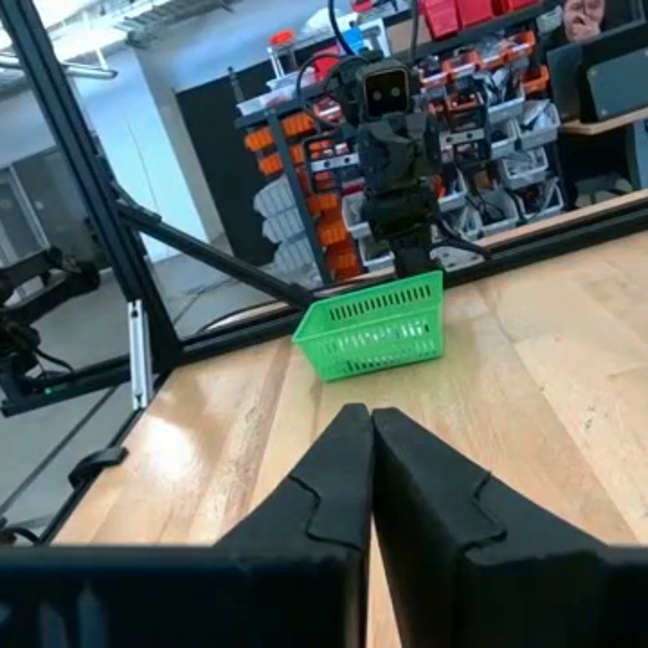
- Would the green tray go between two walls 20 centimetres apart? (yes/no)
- Yes.
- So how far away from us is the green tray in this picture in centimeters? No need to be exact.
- 56 centimetres.
